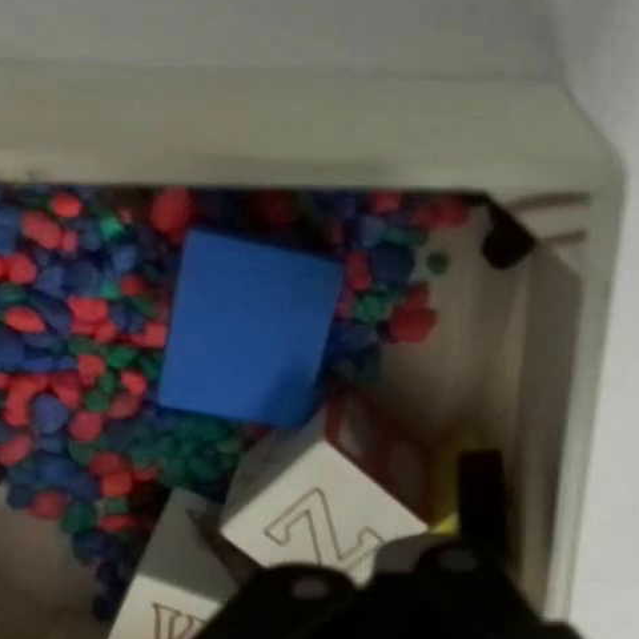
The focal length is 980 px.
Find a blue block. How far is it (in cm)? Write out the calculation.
Position in the image: (254, 286)
Opposite edges: (235, 419), (266, 244)
Size in the image = sqrt((266 - 235)^2 + (419 - 244)^2) = 178 px
Actual size ≈ 3.5 cm
Depth = focal length * actual size / size in the image = 980 * 3.5 / 178 = 19.3 cm
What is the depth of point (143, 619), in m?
0.20
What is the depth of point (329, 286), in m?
0.18
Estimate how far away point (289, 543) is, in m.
0.19
